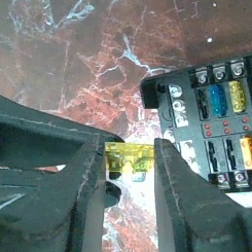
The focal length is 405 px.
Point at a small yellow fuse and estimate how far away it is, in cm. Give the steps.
Position in the image: (131, 157)
Opposite edges: (129, 143), (129, 175)
Span in the image = 175 - 143 = 32 px
Physical span ~ 1.1 cm
Distance from the camera = focal length * physical span / span in the image = 405 * 1.1 / 32 = 13.9 cm
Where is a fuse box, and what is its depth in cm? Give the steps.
Position in the image: (223, 118)
Opposite edges: (205, 65), (231, 192)
Span in the image = sqrt((231 - 205)**2 + (192 - 65)**2) = 130 px
Physical span ~ 8.4 cm
Distance from the camera = focal length * physical span / span in the image = 405 * 8.4 / 130 = 26.2 cm
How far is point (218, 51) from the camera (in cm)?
28.3
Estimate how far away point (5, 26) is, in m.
0.394
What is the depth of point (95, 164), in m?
0.115
